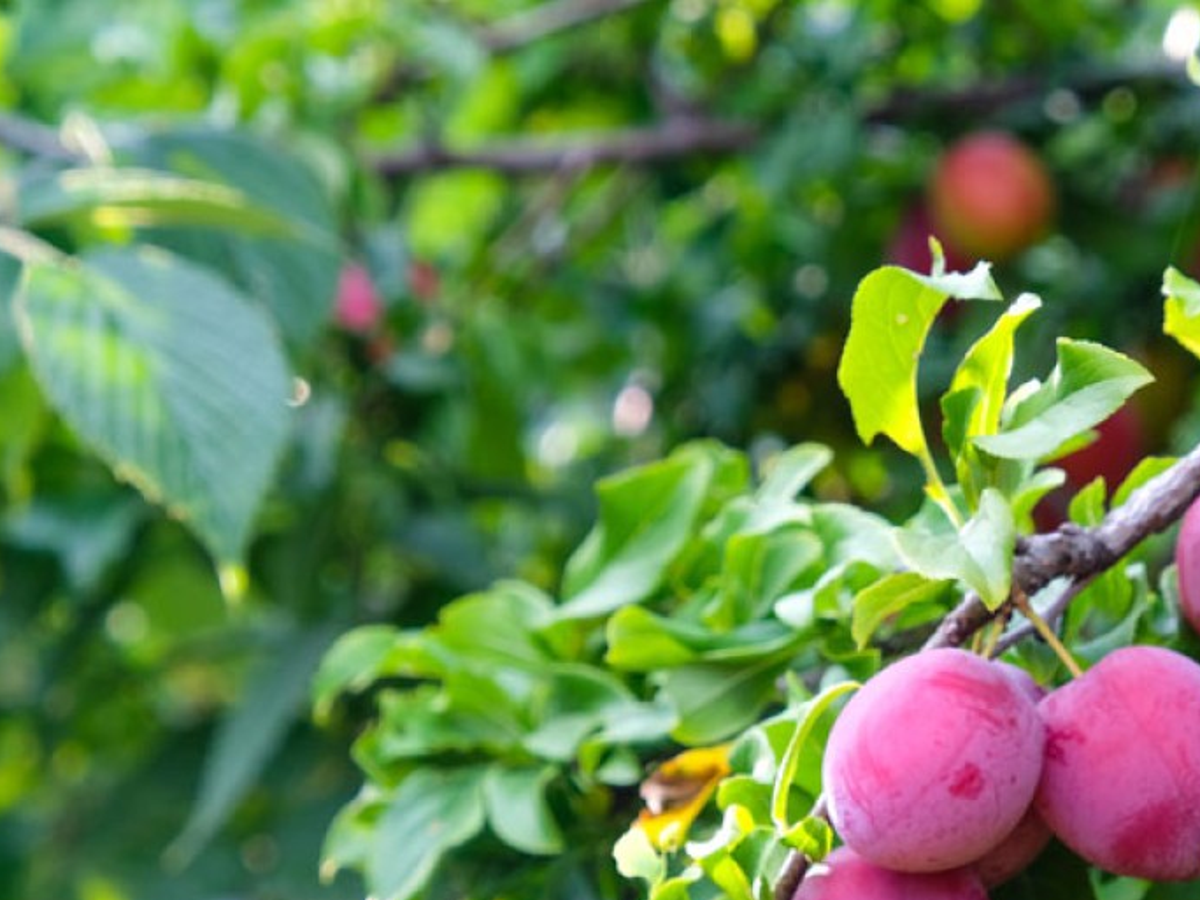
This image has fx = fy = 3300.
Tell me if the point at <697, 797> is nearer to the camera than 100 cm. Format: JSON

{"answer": true}

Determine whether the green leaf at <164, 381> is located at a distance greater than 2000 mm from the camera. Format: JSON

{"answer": false}

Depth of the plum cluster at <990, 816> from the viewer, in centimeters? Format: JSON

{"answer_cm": 57.6}

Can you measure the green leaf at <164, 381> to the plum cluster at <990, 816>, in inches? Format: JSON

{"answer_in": 15.2}

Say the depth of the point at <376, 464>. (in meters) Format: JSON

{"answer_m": 1.124}

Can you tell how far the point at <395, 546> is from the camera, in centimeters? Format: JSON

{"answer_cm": 111.2}

